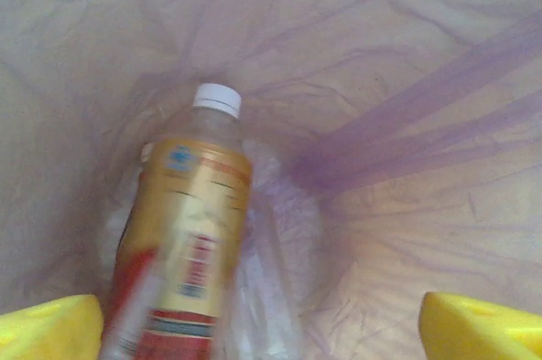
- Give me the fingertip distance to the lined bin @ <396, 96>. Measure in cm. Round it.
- 14 centimetres
